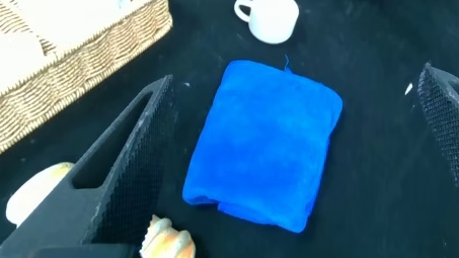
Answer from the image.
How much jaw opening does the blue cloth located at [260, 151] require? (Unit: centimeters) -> about 11.5 centimeters
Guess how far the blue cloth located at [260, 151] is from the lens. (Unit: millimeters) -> about 288 millimeters
